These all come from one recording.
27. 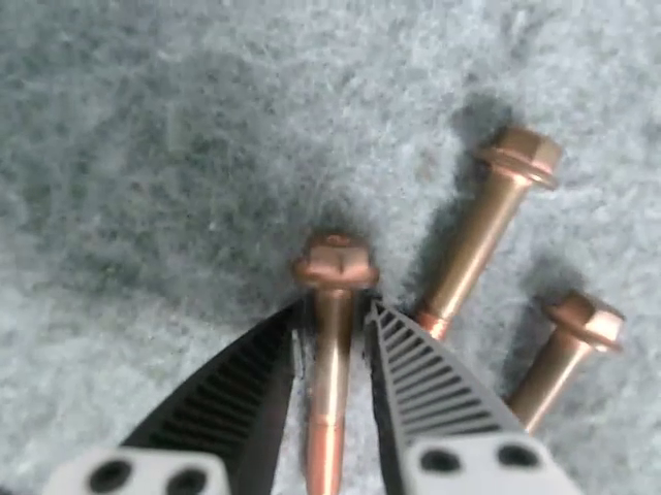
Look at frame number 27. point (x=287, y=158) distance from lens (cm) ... 11.3
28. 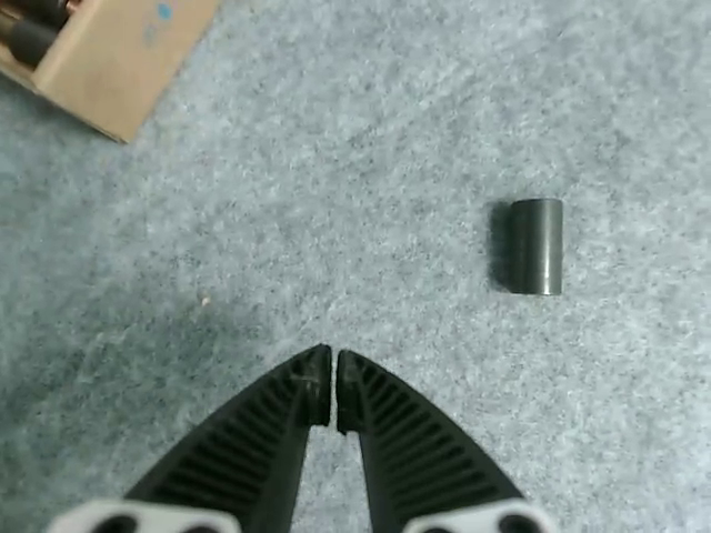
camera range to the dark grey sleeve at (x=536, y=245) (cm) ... 17.6
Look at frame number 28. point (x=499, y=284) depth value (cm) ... 18.9
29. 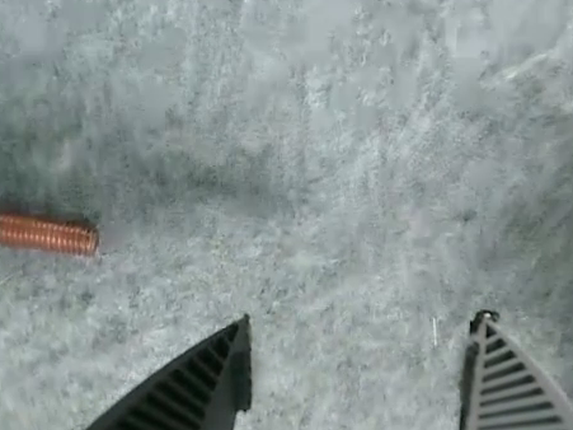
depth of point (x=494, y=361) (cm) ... 10.6
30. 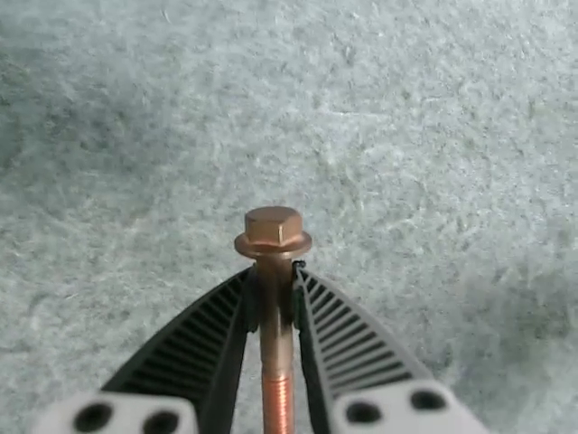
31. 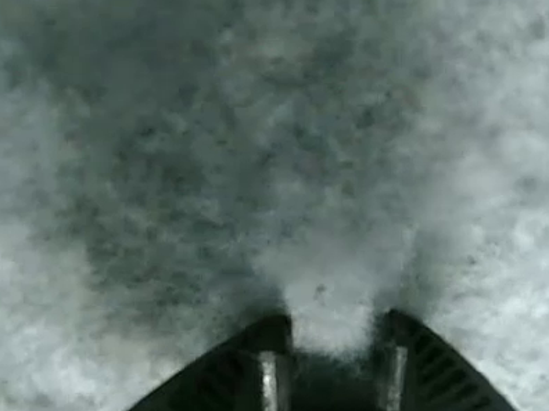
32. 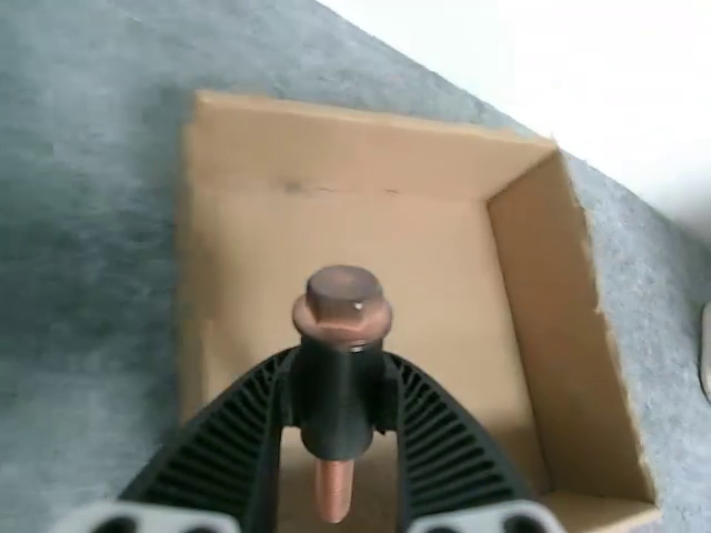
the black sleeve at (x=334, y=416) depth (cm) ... 11.4
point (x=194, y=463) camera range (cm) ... 8.4
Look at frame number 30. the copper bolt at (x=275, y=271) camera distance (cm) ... 12.2
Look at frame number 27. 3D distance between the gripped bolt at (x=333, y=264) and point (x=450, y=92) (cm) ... 5.1
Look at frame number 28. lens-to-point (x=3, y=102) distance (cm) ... 20.1
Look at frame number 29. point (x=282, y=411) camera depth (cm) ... 18.2
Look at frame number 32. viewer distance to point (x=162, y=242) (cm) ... 18.4
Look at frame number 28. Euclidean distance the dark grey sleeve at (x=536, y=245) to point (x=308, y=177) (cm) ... 8.9
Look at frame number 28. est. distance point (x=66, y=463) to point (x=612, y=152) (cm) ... 23.9
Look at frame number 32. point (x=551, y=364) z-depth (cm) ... 21.8
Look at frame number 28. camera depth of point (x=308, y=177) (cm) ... 19.5
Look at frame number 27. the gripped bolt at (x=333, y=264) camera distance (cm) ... 11.0
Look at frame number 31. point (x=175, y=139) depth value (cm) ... 12.0
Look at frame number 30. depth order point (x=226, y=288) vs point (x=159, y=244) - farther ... point (x=159, y=244)
